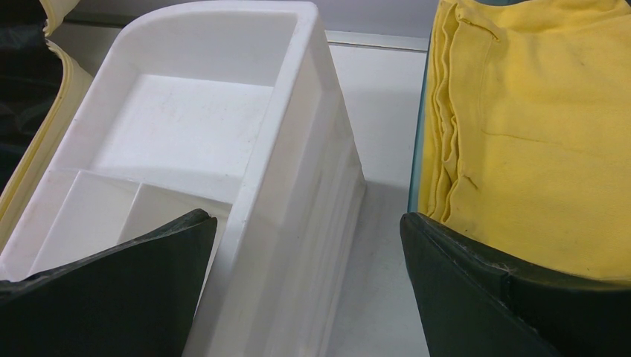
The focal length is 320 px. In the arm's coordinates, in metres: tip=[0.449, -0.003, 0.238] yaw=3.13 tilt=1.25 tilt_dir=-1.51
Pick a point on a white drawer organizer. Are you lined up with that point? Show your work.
White drawer organizer: at (209, 129)
Going straight down, the gripper lands at: (355, 267)
Offset right in the picture ≈ -0.073 m
Offset up in the picture ≈ 0.070 m
Picture right, in the arm's axes = (cos(yaw), sin(yaw)) = (cos(3.13), sin(3.13)) = (-1.000, 0.012)
Picture up, in the arm's axes = (-sin(yaw), cos(yaw)) = (-0.012, -1.000)
Move = offset right · picture right + offset up · picture up = -0.073 · (-1.000, 0.012) + 0.070 · (-0.012, -1.000) = (0.072, -0.071) m
Target = tip + move = (0.449, -0.003) + (0.072, -0.071) = (0.521, -0.074) m
Distance to move = √(0.072² + (-0.071)²) = 0.101 m
Lined up (within 0.02 m)? 0.101 ≥ 0.02, so no
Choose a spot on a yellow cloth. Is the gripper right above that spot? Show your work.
Yellow cloth: at (527, 174)
Going straight down, the gripper lands at: (355, 267)
Offset right in the picture ≈ 0.163 m
Offset up in the picture ≈ 0.069 m
Picture right, in the arm's axes = (cos(yaw), sin(yaw)) = (cos(3.13), sin(3.13)) = (-1.000, 0.012)
Picture up, in the arm's axes = (-sin(yaw), cos(yaw)) = (-0.012, -1.000)
Move = offset right · picture right + offset up · picture up = 0.163 · (-1.000, 0.012) + 0.069 · (-0.012, -1.000) = (-0.164, -0.067) m
Target = tip + move = (0.449, -0.003) + (-0.164, -0.067) = (0.285, -0.070) m
Distance to move = √((-0.164)² + (-0.067)²) = 0.177 m
Lined up (within 0.02 m)? 0.177 ≥ 0.02, so no
